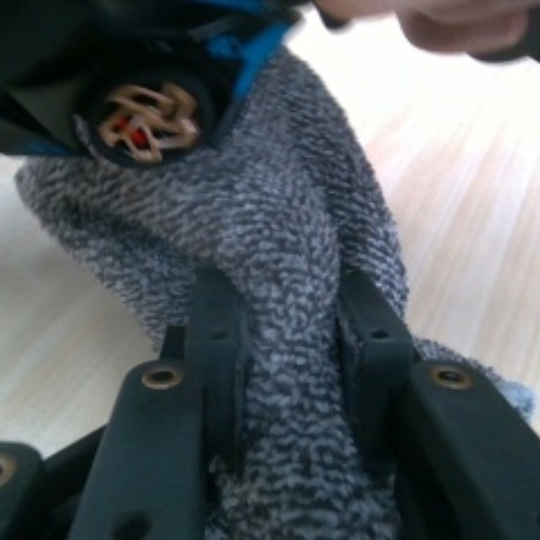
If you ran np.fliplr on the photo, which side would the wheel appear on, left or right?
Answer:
right
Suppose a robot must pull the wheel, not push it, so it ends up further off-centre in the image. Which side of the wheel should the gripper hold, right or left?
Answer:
left
